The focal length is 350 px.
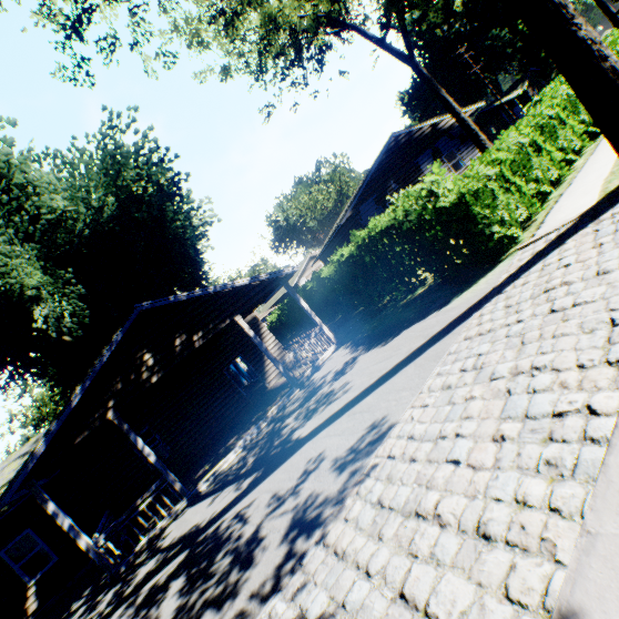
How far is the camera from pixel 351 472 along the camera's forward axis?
5658mm

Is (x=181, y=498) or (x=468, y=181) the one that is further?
(x=181, y=498)

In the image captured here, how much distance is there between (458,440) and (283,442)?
19.8 ft

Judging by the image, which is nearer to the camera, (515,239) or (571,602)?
(571,602)

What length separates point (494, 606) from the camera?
256cm

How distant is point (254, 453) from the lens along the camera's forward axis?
1053cm

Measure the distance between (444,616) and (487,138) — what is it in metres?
80.8

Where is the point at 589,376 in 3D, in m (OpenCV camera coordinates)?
(2.93, 0.70, 3.67)

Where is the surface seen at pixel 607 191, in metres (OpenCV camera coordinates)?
(6.33, -2.51, 7.47)

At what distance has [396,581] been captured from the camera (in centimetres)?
328

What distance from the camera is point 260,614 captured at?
437cm

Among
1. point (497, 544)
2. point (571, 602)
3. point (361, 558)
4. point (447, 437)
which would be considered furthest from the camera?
point (447, 437)

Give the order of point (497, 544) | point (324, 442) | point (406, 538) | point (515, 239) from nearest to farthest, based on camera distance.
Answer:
1. point (497, 544)
2. point (406, 538)
3. point (324, 442)
4. point (515, 239)

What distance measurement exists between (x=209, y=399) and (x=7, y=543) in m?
8.29

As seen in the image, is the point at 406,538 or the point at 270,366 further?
the point at 270,366

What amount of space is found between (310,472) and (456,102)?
80.9 m

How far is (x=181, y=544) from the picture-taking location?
28.0ft

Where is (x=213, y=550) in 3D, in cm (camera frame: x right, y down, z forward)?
(-186, 468, 690)

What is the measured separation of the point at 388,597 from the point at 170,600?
17.4 ft

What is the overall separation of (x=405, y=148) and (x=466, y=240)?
16.9 m

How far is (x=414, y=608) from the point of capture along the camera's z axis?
2.95 meters

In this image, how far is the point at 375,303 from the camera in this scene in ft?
51.3

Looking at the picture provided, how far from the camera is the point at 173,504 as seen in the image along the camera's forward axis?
12.0 metres
